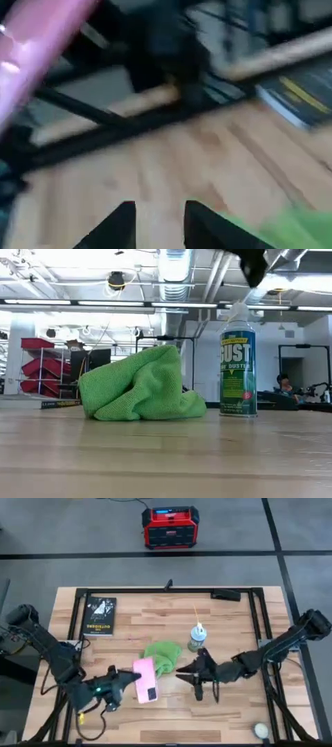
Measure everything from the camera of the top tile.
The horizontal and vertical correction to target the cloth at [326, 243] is 17.7 cm right and 12.3 cm down.
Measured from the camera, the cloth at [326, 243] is 30.1 cm away.
